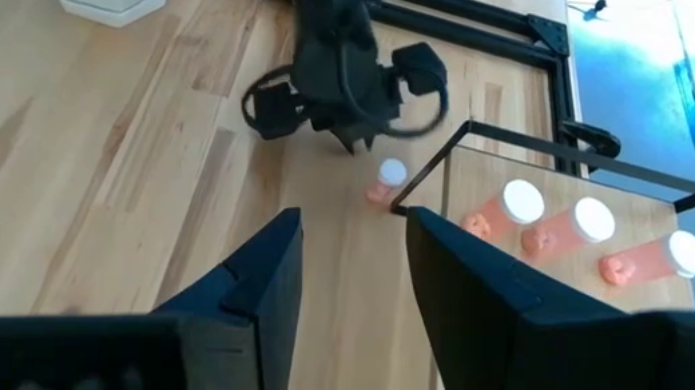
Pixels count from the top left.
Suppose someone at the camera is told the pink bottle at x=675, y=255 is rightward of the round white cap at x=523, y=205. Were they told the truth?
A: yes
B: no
A: yes
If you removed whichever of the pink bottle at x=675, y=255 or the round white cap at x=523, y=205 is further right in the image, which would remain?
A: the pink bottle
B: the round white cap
B: the round white cap
